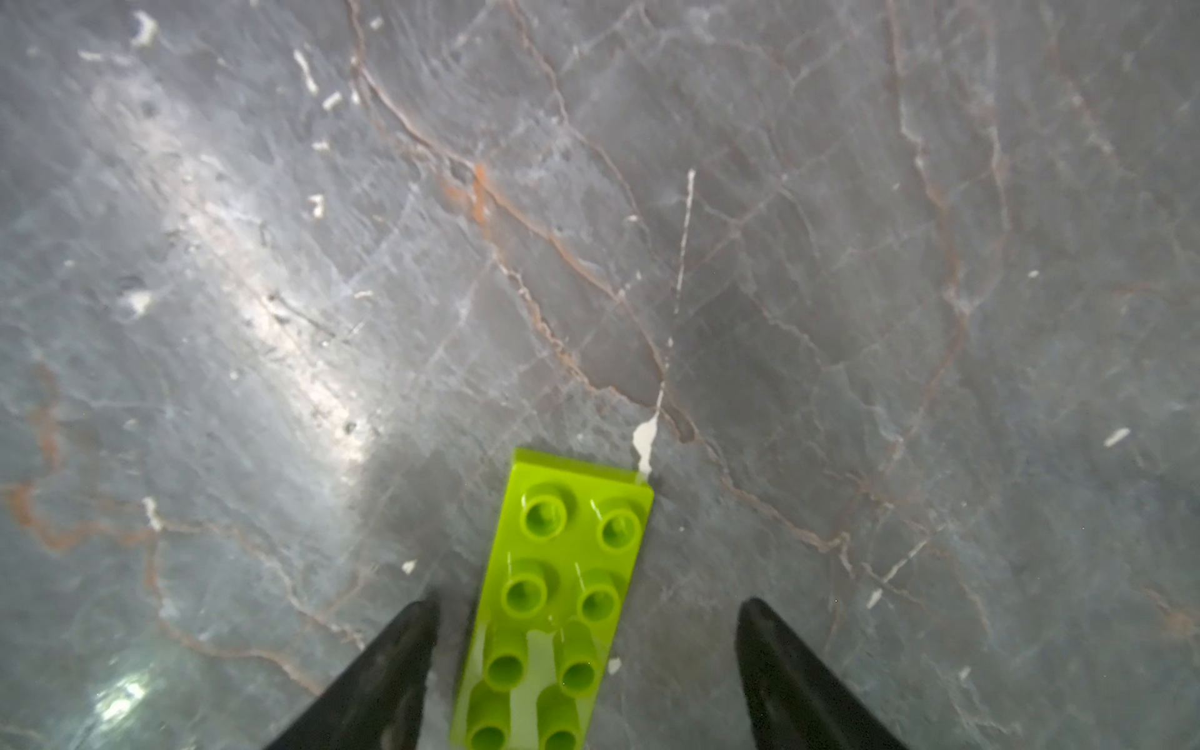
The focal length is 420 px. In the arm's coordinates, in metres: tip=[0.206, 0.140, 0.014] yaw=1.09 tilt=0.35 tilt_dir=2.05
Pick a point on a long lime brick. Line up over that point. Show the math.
Long lime brick: pixel (559, 597)
Where the gripper would land: (591, 612)
Gap right in the picture ≈ -0.007 m
Gap up in the picture ≈ 0.005 m
Picture right, in the arm's axes = (cos(yaw), sin(yaw)) = (cos(1.09), sin(1.09)) = (0.462, 0.887)
Picture up, in the arm's axes = (-sin(yaw), cos(yaw)) = (-0.887, 0.462)
Move = gap right · picture right + gap up · picture up = -0.007 · (0.462, 0.887) + 0.005 · (-0.887, 0.462) = (-0.008, -0.004) m
Goal = tip + move = (0.206, 0.140) + (-0.008, -0.004) = (0.198, 0.136) m
Length of the move = √((-0.008)² + (-0.004)²) = 0.009 m
Lined up before moving (within 0.02 m)? 0.009 < 0.02, so yes
